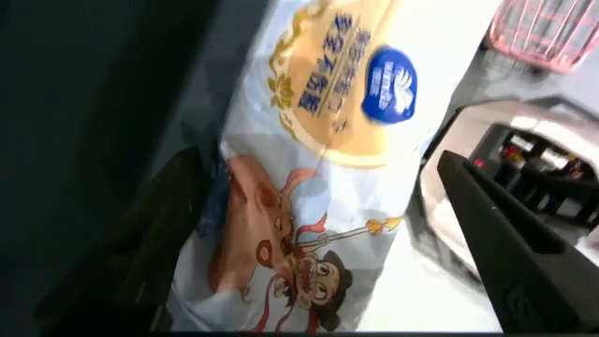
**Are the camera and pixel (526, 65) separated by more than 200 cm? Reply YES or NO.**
NO

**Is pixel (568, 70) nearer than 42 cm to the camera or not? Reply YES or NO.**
NO

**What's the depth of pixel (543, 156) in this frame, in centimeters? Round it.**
82 cm

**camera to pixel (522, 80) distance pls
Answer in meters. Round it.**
0.94 m

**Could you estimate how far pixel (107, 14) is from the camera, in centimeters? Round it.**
24 cm

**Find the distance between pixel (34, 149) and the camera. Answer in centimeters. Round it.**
23 cm

